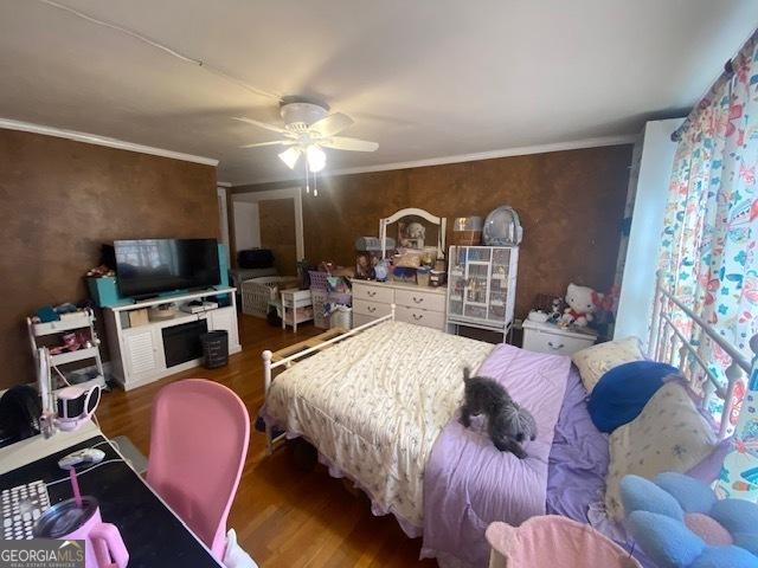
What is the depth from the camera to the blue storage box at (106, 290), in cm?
278.5
